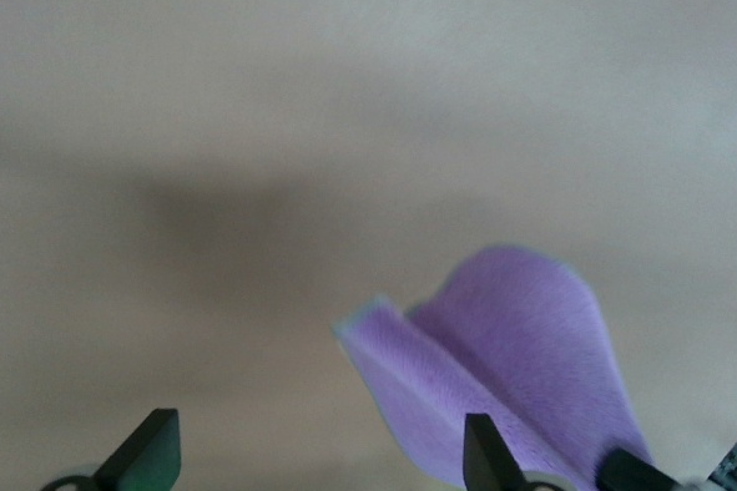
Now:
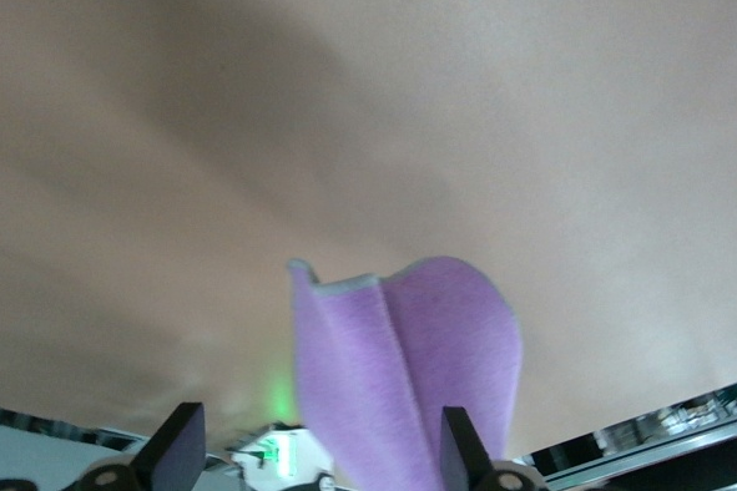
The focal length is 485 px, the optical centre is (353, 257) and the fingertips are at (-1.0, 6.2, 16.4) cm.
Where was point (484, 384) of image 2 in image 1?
[558, 334]
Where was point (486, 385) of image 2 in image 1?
[562, 334]
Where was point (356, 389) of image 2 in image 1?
[431, 400]
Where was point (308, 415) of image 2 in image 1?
[413, 448]
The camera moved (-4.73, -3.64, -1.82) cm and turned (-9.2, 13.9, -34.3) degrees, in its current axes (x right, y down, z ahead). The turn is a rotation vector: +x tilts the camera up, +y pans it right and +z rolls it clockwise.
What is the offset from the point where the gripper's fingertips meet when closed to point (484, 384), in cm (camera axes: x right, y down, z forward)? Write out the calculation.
In image 1: (558, 334)
Lens distortion: small
Without the rotation = (558, 334) rotated by (9.2, -13.9, 34.3) degrees = (383, 318)
Parallax in x = 383 - 484 = -101 px
Pixels from centre = 383 - 353 = 30 px
Depth = (focal length * move right - pixels from centre * move ahead) / parallax = (485 * (-4.73) - 30 * (-1.82)) / (-101) = (-2294.05 - (-54.6)) / (-101) = -2239.45 / (-101) = 22.2 cm
Right of the camera = (x - centre x) * depth / focal length = (484 - 353) * 22.2 / 485 = 6.0 cm
Down from the camera = (y - centre y) * depth / focal length = (384 - 257) * 22.2 / 485 = 5.8 cm
Offset = (right, down, depth) - fingertips = (6.0, 5.8, 22.2) - (-1.0, 6.2, 16.4) = (7.0, -0.4, 5.8) cm
If I closed now, would that point be between the fingertips? no
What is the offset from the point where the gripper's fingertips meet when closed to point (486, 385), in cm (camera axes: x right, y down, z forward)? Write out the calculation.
In image 1: (562, 334)
Lens distortion: small
Without the rotation = (562, 334) rotated by (9.2, -13.9, 34.3) degrees = (386, 320)
Parallax in x = 386 - 486 = -100 px
Pixels from centre = 386 - 353 = 33 px
Depth = (focal length * move right - pixels from centre * move ahead) / parallax = (485 * (-4.73) - 33 * (-1.82)) / (-100) = (-2294.05 - (-60.06)) / (-100) = -2233.99 / (-100) = 22.3 cm
Right of the camera = (x - centre x) * depth / focal length = (486 - 353) * 22.3 / 485 = 6.1 cm
Down from the camera = (y - centre y) * depth / focal length = (385 - 257) * 22.3 / 485 = 5.9 cm
Offset = (right, down, depth) - fingertips = (6.1, 5.9, 22.3) - (-1.0, 6.2, 16.4) = (7.1, -0.3, 5.9) cm
If I closed now, would that point be between the fingertips? no
